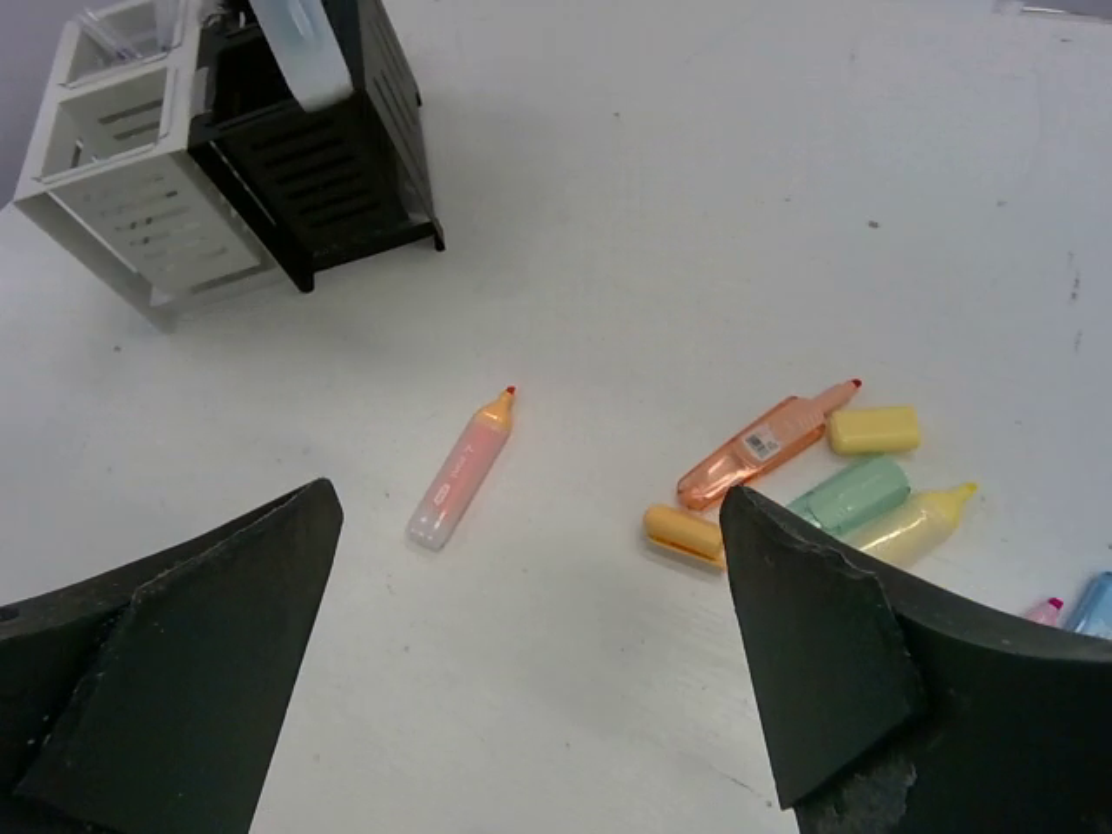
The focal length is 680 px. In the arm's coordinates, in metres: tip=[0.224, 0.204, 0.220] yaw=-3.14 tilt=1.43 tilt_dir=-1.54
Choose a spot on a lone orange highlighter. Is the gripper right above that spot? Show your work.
Lone orange highlighter: at (463, 473)
Spot straight below the gripper: (634, 679)
Gap right in the picture ≈ -0.088 m
Gap up in the picture ≈ 0.108 m
Picture right, in the arm's axes = (cos(yaw), sin(yaw)) = (cos(-3.14), sin(-3.14)) = (-1.000, -0.002)
Picture up, in the arm's axes = (-sin(yaw), cos(yaw)) = (0.002, -1.000)
Move = gap right × picture right + gap up × picture up = -0.088 × (-1.000, -0.002) + 0.108 × (0.002, -1.000) = (0.088, -0.108) m
Target = tip + move = (0.224, 0.204) + (0.088, -0.108) = (0.312, 0.096) m
Length of the move = √(0.088² + (-0.108)²) = 0.139 m
Lined up (within 0.02 m)? 0.139 ≥ 0.02, so no
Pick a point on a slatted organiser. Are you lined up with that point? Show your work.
Slatted organiser: at (132, 190)
Spot straight below the gripper: (634, 679)
Gap right in the picture ≈ -0.268 m
Gap up in the picture ≈ 0.259 m
Picture right, in the arm's axes = (cos(yaw), sin(yaw)) = (cos(-3.14), sin(-3.14)) = (-1.000, -0.002)
Picture up, in the arm's axes = (-sin(yaw), cos(yaw)) = (0.002, -1.000)
Move = gap right × picture right + gap up × picture up = -0.268 × (-1.000, -0.002) + 0.259 × (0.002, -1.000) = (0.269, -0.258) m
Target = tip + move = (0.224, 0.204) + (0.269, -0.258) = (0.493, -0.054) m
Length of the move = √(0.269² + (-0.258)²) = 0.373 m
Lined up (within 0.02 m)? 0.373 ≥ 0.02, so no
